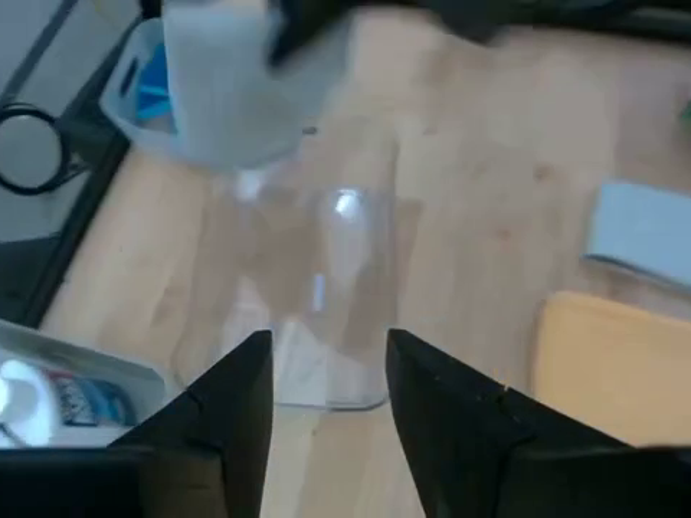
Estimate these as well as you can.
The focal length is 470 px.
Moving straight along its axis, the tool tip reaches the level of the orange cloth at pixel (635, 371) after 0.241 m.
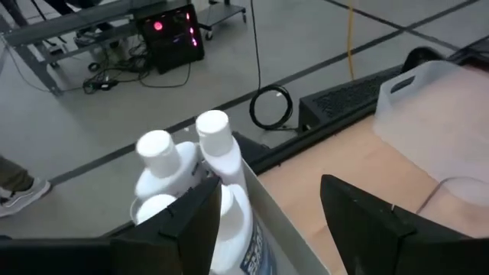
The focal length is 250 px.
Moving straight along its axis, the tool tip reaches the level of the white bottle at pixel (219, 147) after 0.094 m.
